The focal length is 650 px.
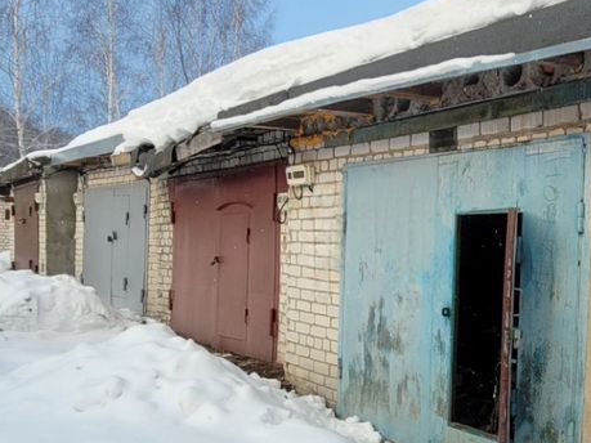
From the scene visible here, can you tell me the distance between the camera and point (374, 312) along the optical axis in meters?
5.04

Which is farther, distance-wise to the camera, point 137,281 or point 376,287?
point 137,281

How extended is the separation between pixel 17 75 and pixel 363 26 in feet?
57.1

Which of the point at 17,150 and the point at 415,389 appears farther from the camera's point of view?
the point at 17,150

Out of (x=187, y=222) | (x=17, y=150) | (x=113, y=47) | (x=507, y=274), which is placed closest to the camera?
(x=507, y=274)

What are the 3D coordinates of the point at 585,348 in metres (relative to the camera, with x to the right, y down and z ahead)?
(1.59, 0.71, 3.30)

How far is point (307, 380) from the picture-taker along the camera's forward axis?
5842 mm

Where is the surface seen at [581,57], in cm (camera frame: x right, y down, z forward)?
(144, -85, 309)

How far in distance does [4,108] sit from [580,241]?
81.3 feet

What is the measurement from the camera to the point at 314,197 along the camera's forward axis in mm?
5881

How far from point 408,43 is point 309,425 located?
2538mm

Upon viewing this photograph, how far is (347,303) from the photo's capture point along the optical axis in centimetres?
537

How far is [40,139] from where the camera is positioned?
23264mm

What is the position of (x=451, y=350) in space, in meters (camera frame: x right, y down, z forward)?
(1.05, 0.88, 4.25)

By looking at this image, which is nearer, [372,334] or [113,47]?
[372,334]

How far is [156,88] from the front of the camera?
20928 millimetres

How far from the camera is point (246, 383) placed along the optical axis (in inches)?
195

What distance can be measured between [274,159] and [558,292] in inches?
141

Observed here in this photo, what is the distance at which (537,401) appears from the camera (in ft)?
11.9

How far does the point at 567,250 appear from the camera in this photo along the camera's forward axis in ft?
11.3

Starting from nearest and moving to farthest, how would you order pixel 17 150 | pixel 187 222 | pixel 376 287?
pixel 376 287, pixel 187 222, pixel 17 150

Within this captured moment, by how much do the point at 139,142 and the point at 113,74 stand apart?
47.3 feet

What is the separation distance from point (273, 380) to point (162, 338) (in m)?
1.07
